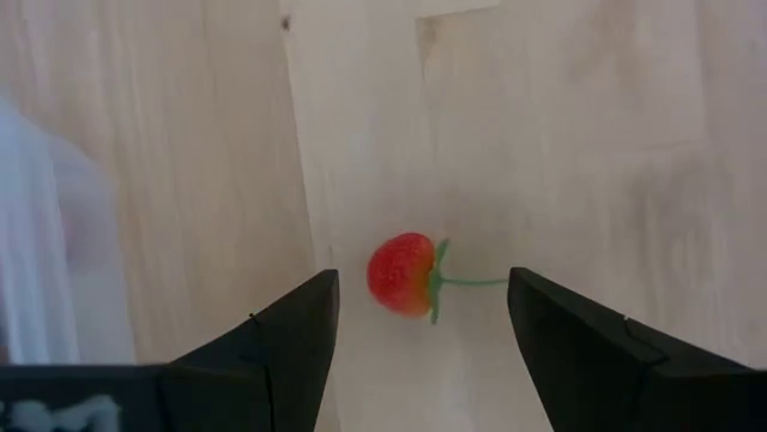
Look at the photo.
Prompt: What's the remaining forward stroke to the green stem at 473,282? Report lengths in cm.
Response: 2

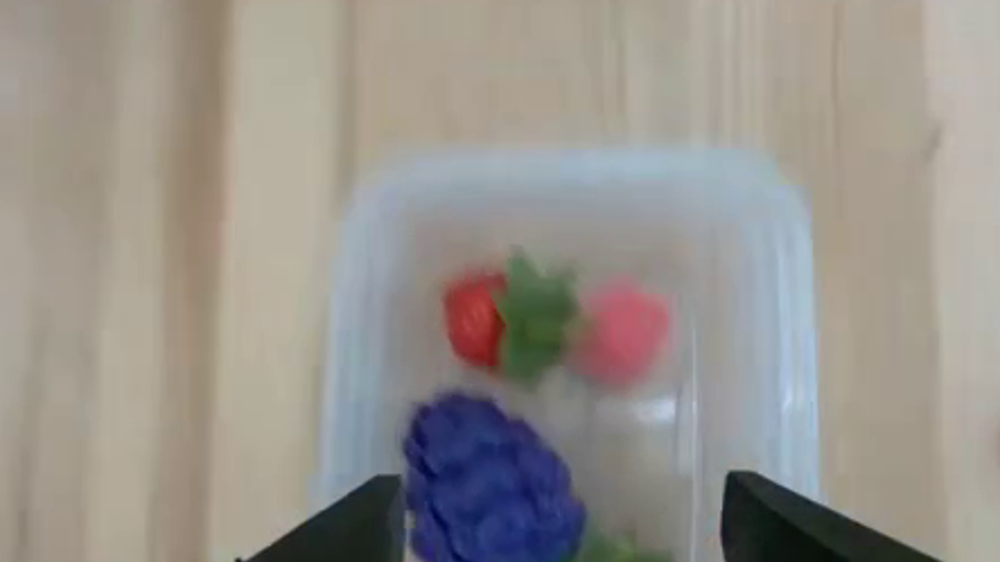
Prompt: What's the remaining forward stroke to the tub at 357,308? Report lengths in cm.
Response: 14

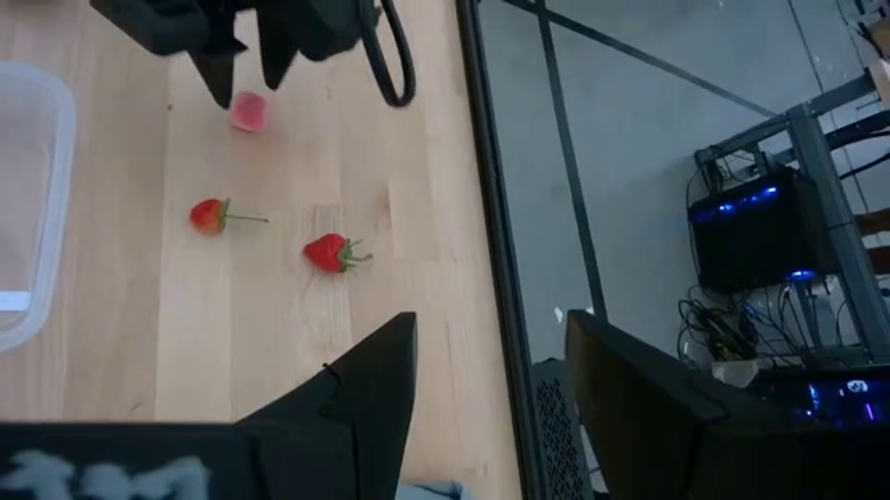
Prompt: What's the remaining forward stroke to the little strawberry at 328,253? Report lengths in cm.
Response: 25

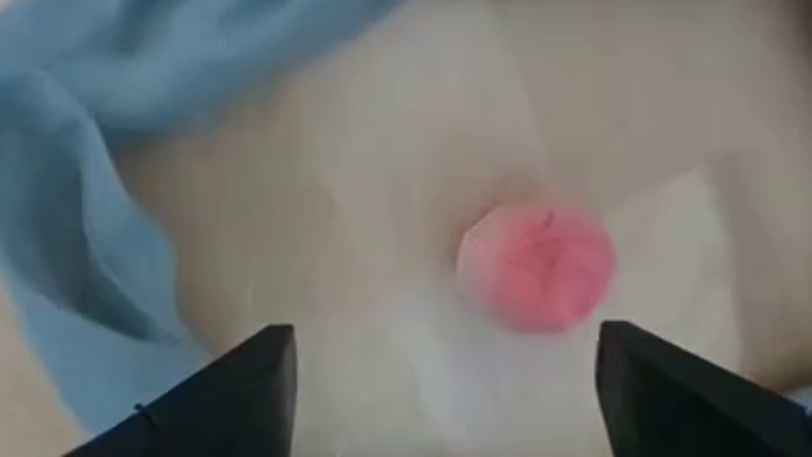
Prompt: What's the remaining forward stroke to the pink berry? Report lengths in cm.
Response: 3

